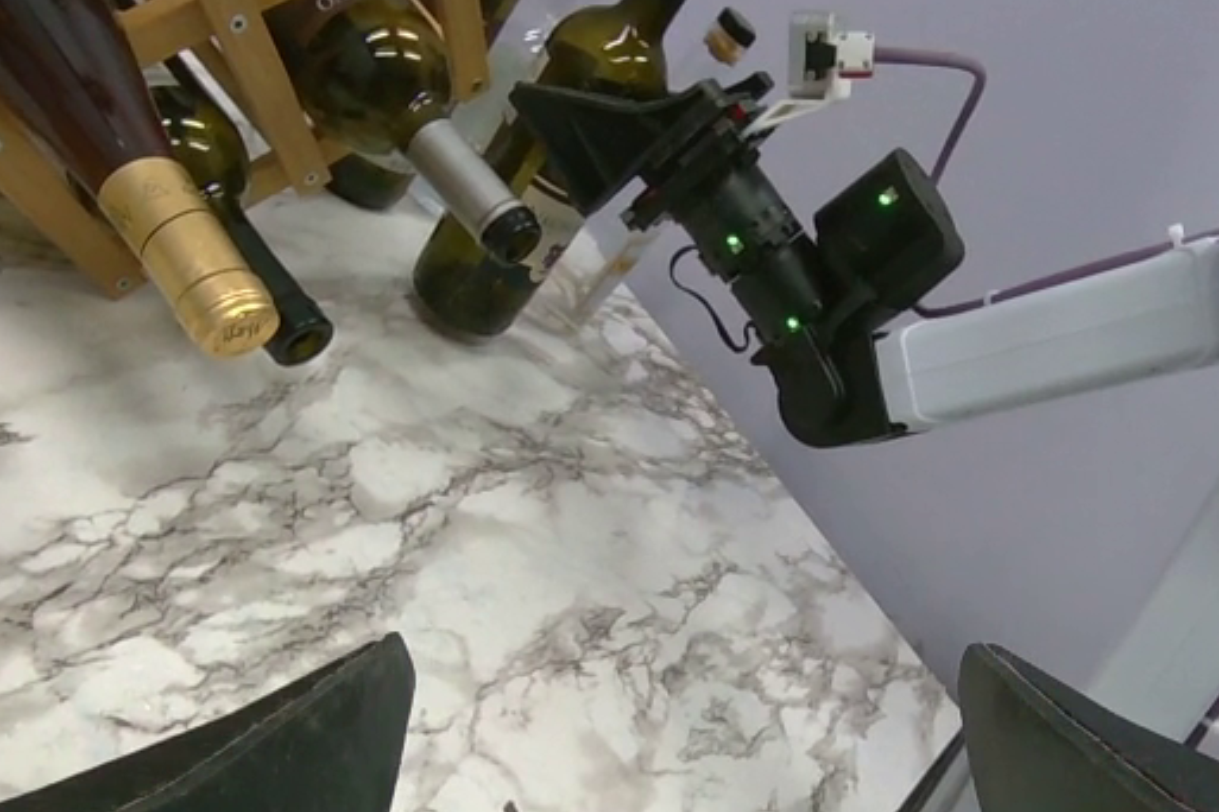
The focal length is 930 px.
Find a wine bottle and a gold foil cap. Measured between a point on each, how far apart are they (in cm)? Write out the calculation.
Wine bottle: at (371, 186), depth ≈ 64.5 cm
Gold foil cap: at (155, 205), depth ≈ 30.4 cm
Gap across the image ≈ 15.1 cm
Depth gap = 64.5 - 30.4 = 34.1 cm
Distance = √(gap across the image² + depth gap²) = √(15.1² + 34.1²) = 37.3 cm
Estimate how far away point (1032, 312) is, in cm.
46.0
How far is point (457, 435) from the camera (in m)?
0.571
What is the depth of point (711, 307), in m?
0.860
